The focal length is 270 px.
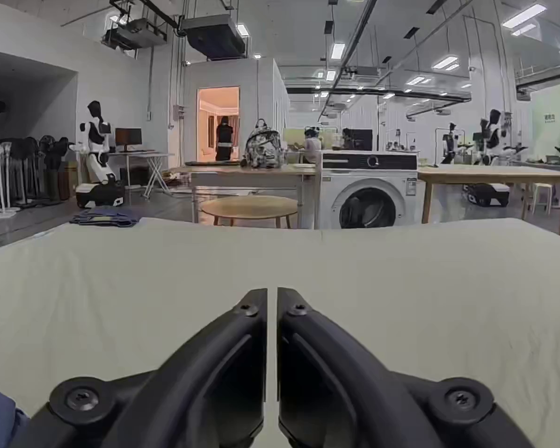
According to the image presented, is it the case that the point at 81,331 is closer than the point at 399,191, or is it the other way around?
the point at 81,331

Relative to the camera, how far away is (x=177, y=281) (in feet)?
1.94

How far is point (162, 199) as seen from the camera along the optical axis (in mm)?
4201

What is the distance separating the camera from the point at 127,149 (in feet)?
16.19

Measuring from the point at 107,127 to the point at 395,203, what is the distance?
12.070 feet

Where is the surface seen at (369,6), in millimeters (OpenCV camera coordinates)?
(1791, -3973, 3666)

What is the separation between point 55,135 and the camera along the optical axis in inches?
142.83

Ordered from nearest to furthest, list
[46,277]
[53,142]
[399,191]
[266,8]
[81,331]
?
[81,331], [46,277], [399,191], [53,142], [266,8]

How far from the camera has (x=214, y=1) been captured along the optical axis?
17.970ft

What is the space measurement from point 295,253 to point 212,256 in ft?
0.80

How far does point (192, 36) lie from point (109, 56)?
72.80 inches

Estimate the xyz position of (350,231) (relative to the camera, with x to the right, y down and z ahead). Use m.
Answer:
(0.269, 0.035, 1.003)

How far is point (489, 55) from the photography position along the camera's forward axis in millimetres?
4250

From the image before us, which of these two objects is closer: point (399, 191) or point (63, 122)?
point (399, 191)

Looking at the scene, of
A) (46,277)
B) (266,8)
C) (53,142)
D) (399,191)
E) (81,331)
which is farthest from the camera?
(266,8)

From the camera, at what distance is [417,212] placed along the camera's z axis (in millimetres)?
1561

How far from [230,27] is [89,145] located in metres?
3.55

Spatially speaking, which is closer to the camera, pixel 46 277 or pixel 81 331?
pixel 81 331

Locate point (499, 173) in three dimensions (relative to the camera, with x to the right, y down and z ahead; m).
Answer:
(1.512, -0.263, 1.409)

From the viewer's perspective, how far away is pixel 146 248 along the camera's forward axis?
74.5 centimetres

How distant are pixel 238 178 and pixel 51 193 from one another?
396.7 cm

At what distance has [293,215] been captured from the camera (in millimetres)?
1836

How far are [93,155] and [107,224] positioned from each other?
9.981 feet
